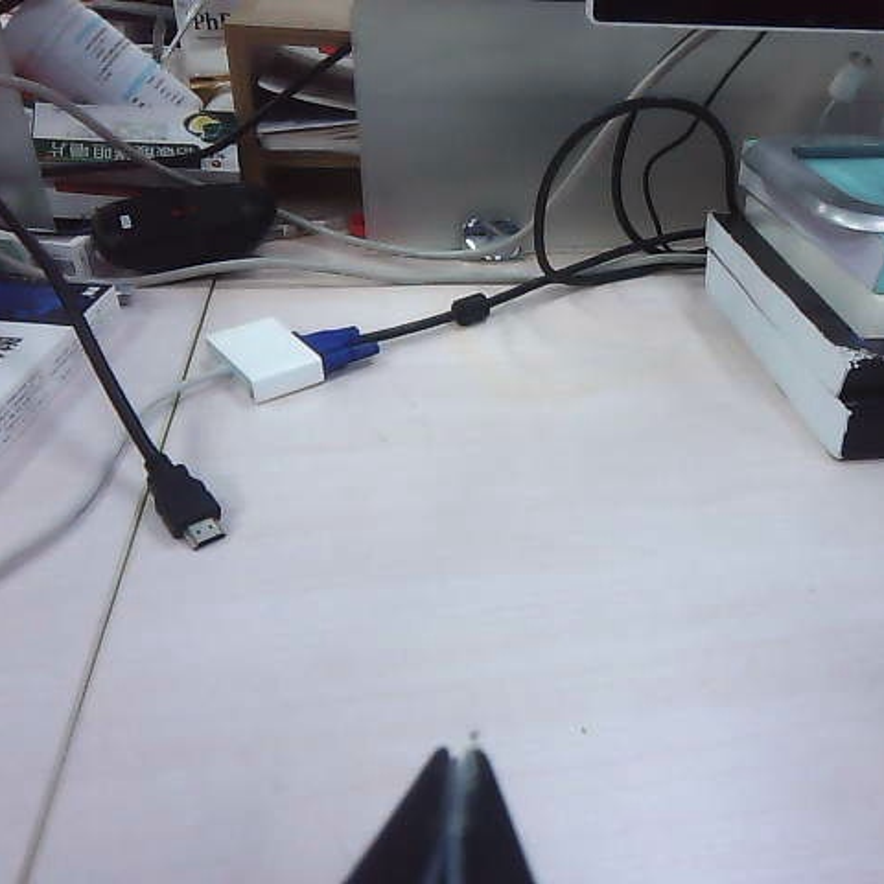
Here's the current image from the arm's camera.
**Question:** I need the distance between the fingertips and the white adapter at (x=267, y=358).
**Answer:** Roughly 35.8 centimetres.

